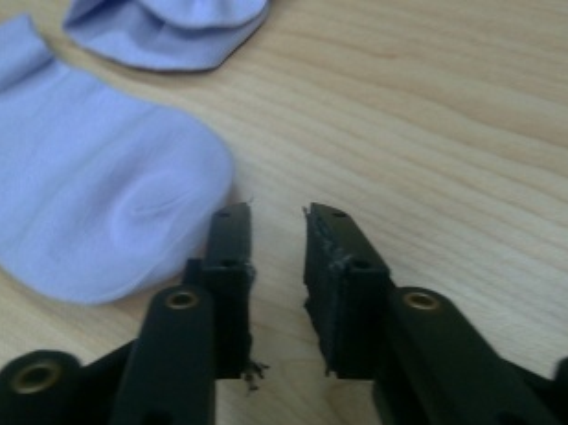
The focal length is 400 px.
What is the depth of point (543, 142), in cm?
14.2
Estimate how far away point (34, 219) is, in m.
0.14
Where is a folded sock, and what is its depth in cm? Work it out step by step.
Pixel: (170, 28)
Edge pixels: (68, 35), (249, 35)
Size in pixels = 249 - 68 = 181 px
True size ≈ 8.5 cm
Distance from the camera = focal length × true size / size in pixels = 400 × 8.5 / 181 = 18.8 cm
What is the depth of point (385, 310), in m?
0.07
